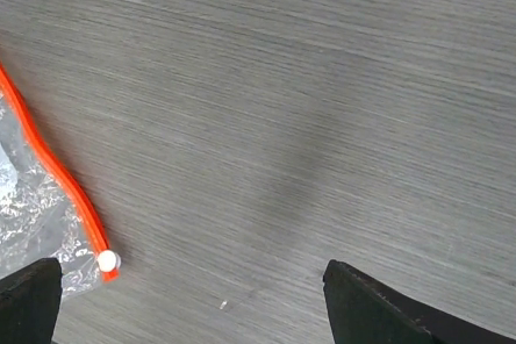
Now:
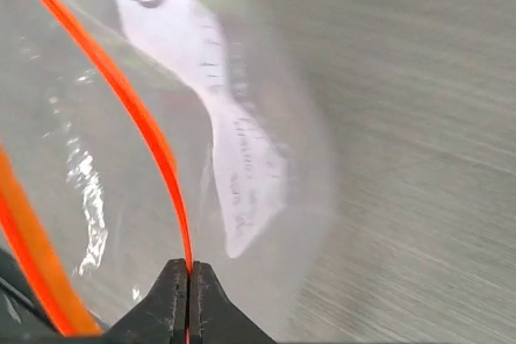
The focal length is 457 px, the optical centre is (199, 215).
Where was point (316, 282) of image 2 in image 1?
[169, 220]
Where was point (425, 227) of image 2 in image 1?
[278, 138]
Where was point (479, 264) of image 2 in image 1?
[340, 175]
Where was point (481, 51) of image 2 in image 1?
out of view
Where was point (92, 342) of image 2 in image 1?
on the gripper
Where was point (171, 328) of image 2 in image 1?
on the gripper
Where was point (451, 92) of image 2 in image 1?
out of view
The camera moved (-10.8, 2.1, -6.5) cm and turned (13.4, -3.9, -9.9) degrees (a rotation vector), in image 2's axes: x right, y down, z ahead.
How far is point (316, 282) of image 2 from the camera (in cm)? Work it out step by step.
Same point in image 1: (169, 220)
Lens distortion: small
Without the rotation = (169, 220) rotated by (-13.4, 3.9, 9.9) degrees = (190, 326)
Shift in x = 190 - 316 = -126 px
Pixels from centre = 190 - 199 = -9 px
Depth = (focal length * move right - pixels from centre * move ahead) / shift = (457 * (-10.8) - (-9) * (-6.5)) / (-126) = (-4935.6 - 58.5) / (-126) = -4994.1 / (-126) = 39.6 cm
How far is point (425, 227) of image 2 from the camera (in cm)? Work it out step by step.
Same point in image 1: (278, 138)
Lens distortion: small
Without the rotation = (278, 138) rotated by (-13.4, 3.9, 9.9) degrees = (313, 262)
Shift in x = 313 - 425 = -112 px
Pixels from centre = 313 - 199 = 114 px
Depth = (focal length * move right - pixels from centre * move ahead) / shift = (457 * (-10.8) - 114 * (-6.5)) / (-112) = (-4935.6 - (-741)) / (-112) = -4194.6 / (-112) = 37.5 cm
